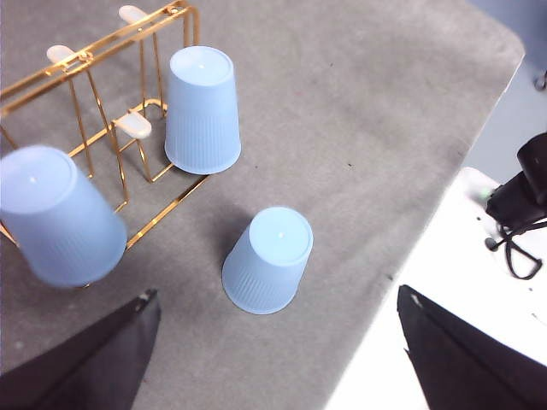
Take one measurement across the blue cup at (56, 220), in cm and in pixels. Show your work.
Real span ≈ 12.7 cm
Endpoints: (5, 156), (102, 277)
Span in the image = √((102 - 5)² + (277 - 156)²) = 155 px
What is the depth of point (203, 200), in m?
0.457
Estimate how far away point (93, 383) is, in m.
0.087
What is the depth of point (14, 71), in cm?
48.9
